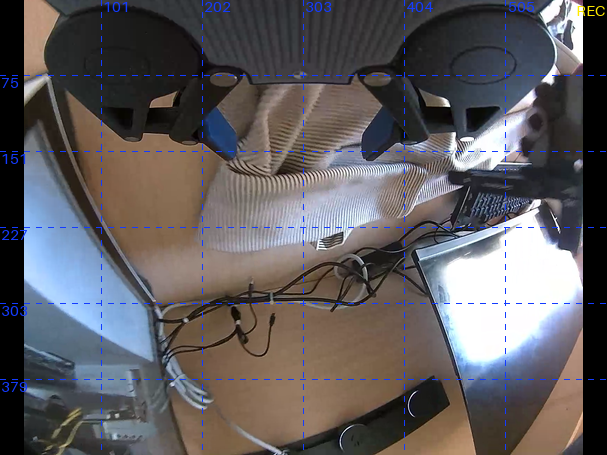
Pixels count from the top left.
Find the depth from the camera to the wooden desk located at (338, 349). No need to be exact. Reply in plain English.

The distance between the lens and the wooden desk located at (338, 349) is 44 cm.

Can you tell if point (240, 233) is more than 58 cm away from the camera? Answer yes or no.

no

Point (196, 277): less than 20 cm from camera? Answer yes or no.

no

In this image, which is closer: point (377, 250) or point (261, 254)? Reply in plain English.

Between point (377, 250) and point (261, 254), the lens is nearest to point (261, 254).

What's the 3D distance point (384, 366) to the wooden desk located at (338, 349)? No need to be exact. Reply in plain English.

The wooden desk located at (338, 349) lies at a distance from point (384, 366) of about 11 cm.

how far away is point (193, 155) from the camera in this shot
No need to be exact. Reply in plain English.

From where the picture was taken, point (193, 155) is about 22 cm away.

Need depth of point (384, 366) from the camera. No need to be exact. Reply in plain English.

The estimated depth of point (384, 366) from the camera is 44 cm.

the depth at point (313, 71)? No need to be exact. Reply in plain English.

Point (313, 71) has a depth from the camera of 5 cm.

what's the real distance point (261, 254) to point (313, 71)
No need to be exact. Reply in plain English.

The actual distance between point (261, 254) and point (313, 71) is close to 35 cm.

